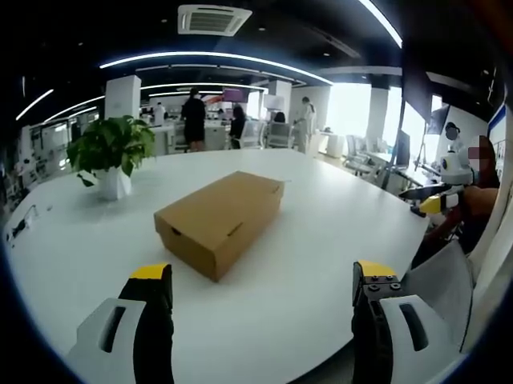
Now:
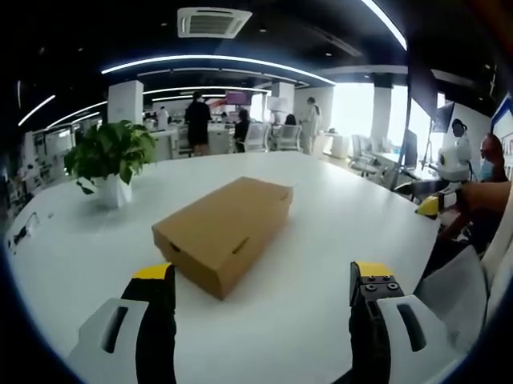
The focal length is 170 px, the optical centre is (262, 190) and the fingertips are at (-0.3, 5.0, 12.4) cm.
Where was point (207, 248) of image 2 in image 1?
[205, 231]
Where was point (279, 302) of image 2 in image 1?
[271, 286]
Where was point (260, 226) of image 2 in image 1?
[254, 216]
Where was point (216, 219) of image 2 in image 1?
[213, 207]
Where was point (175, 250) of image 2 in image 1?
[176, 234]
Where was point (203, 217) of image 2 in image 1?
[201, 205]
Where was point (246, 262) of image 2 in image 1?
[240, 247]
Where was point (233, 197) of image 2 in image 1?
[229, 188]
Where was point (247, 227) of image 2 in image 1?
[241, 215]
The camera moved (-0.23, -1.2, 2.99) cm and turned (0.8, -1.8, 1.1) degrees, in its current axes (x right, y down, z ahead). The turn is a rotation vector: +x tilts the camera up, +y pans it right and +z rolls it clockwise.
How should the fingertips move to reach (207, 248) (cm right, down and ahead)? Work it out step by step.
In image 1: (205, 231)
Lens distortion: too large to triangulate
Depth ≈ 22.2 cm
Right of the camera ≈ -7.8 cm
Down from the camera ≈ 8.1 cm
Offset = (right, down, depth) - fingertips = (-7.8, 8.1, 22.2) - (-0.3, 5.0, 12.4) = (-7.5, 3.1, 9.8) cm
Between the fingers? no
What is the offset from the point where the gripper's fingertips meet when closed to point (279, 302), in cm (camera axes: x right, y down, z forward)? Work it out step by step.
In image 1: (271, 286)
Lens distortion: too large to triangulate
Depth ≈ 23.1 cm
Right of the camera ≈ 2.7 cm
Down from the camera ≈ 18.2 cm
Offset = (right, down, depth) - fingertips = (2.7, 18.2, 23.1) - (-0.3, 5.0, 12.4) = (3.0, 13.2, 10.7) cm
Between the fingers? no
